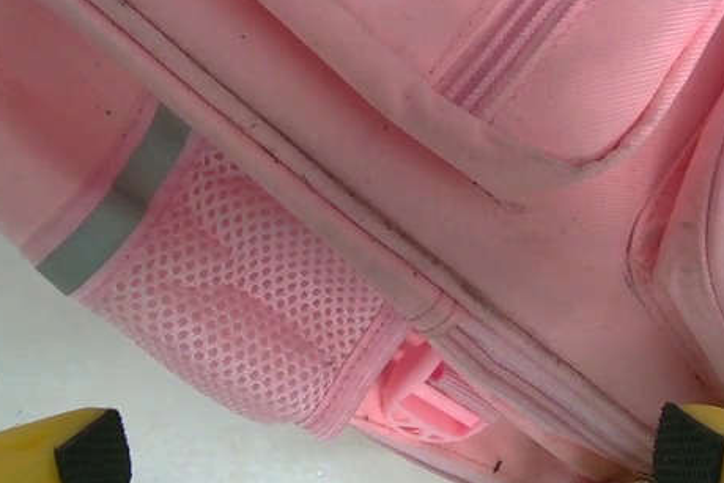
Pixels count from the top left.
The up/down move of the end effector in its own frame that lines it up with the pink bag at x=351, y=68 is 2 inches up.
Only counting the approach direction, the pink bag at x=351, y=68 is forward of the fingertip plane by 2 inches.
